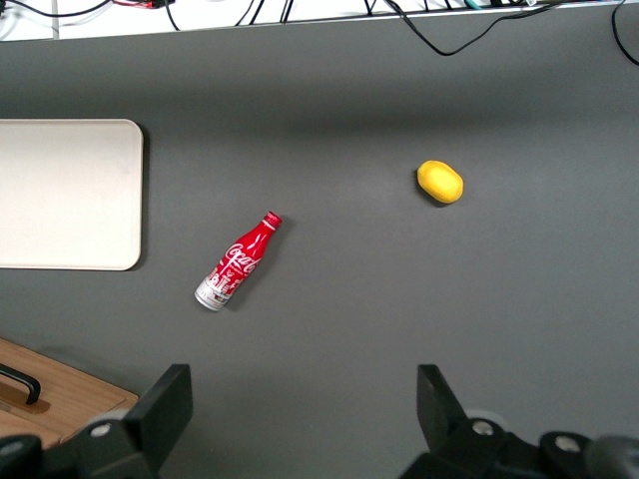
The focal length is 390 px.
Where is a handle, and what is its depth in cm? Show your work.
Pixel: (7, 371)
Opposite edges: (8, 366), (37, 398)
Apparent size = √((37 − 8)² + (398 − 366)²) = 43 px
True size ≈ 6.7 cm
Distance from the camera = focal length × true size / apparent size = 390 × 6.7 / 43 = 60.8 cm
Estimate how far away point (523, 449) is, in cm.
9.5
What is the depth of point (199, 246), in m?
0.685
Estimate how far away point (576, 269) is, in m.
0.662
